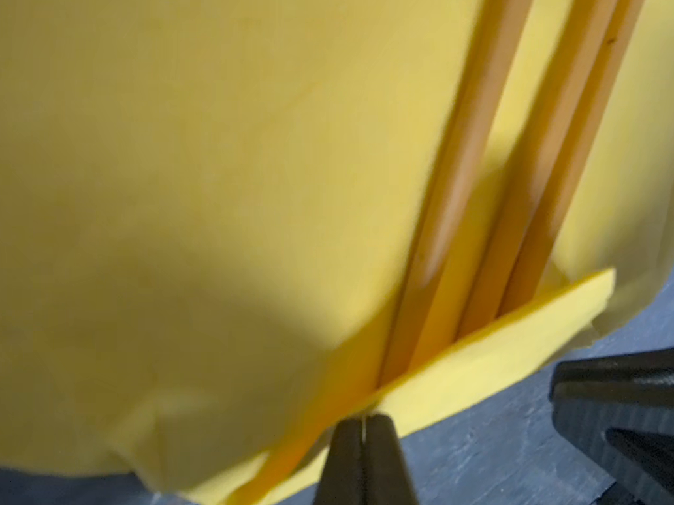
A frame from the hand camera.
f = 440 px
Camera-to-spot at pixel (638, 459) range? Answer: 136 millimeters.
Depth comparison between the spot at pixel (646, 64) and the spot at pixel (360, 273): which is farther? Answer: The farther one is the spot at pixel (646, 64).
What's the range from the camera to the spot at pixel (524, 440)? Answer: The depth is 195 millimeters.
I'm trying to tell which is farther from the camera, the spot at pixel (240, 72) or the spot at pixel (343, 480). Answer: The more distant is the spot at pixel (343, 480).
